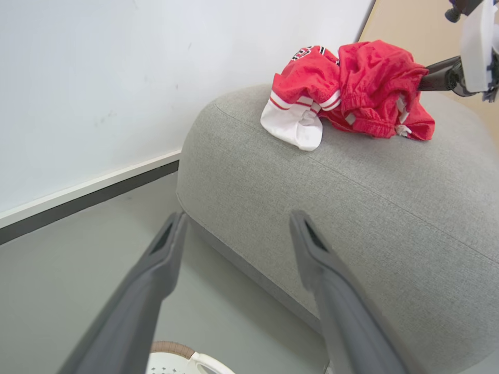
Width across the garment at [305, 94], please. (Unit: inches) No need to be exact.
about 4 in

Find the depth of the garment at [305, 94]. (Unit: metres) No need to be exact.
about 0.34 m

